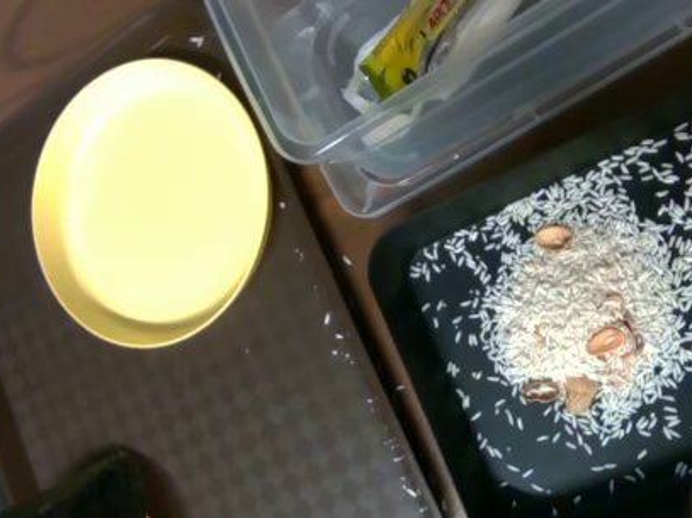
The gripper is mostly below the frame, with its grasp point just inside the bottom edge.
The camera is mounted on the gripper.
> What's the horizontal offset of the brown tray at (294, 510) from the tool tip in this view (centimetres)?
About 7.2 centimetres left.
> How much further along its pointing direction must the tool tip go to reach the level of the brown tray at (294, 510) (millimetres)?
Around 187 millimetres forward.
